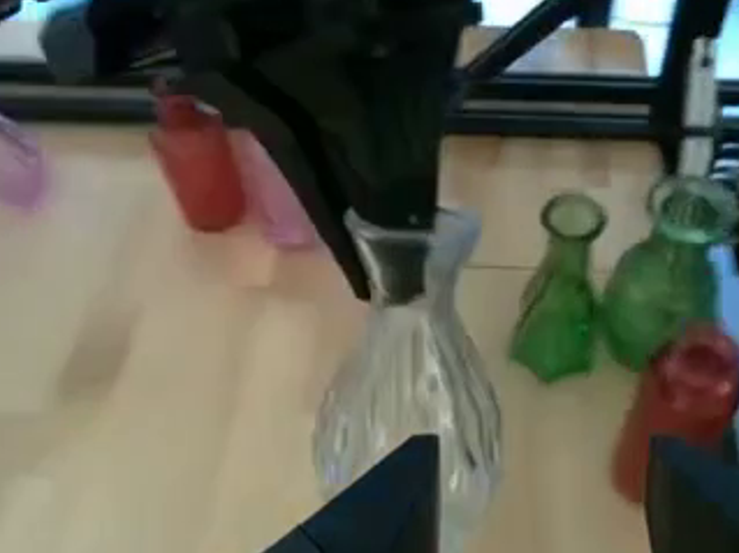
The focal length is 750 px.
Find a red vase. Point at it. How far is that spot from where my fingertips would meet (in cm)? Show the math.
Where the fingertips would meet: at (539, 464), depth ~ 11.0 cm
Red vase: at (691, 382), depth ~ 36.2 cm
Forward = object depth - fingertip depth = 36.2 - 11.0 = 25.2 cm
Right of the fingertips ~ 9.7 cm
Down from the fingertips ~ 0.5 cm
Distance = sqrt(forward**2 + right**2 + down**2) = sqrt(25.2**2 + 9.7**2 + 0.5**2) = 27.0 cm
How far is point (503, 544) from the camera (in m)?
0.437
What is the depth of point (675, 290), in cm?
43.9
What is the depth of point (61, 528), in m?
0.489
